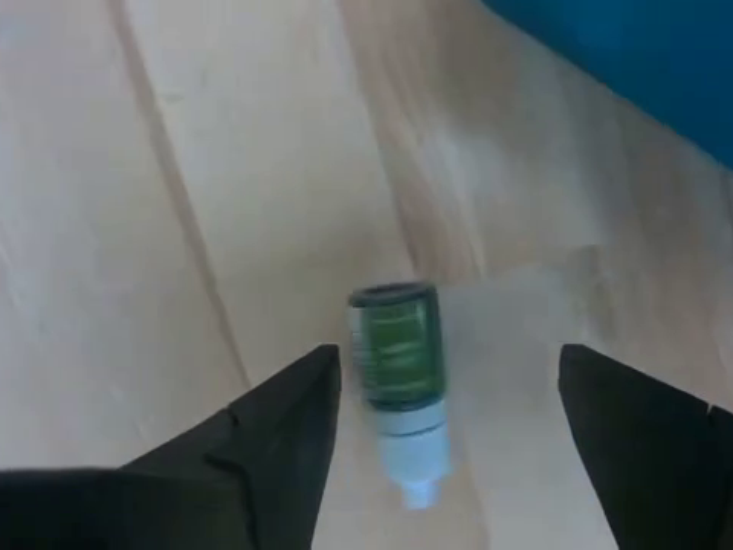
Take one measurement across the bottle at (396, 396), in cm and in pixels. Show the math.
True span ≈ 1.7 cm
Edges: (365, 399), (444, 392)
Span in the image = sqrt((444 - 365)^2 + (399 - 392)^2) = 79 px
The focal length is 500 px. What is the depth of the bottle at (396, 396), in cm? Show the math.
Depth = focal length * true span / span in the image = 500 * 1.7 / 79 = 10.8 cm
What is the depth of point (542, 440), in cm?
12.1
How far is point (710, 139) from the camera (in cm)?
11.4
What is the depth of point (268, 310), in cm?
11.4
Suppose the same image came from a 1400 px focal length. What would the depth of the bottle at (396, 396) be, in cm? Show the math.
Depth = focal length * true span / span in the image = 1400 * 1.7 / 79 = 30.1 cm
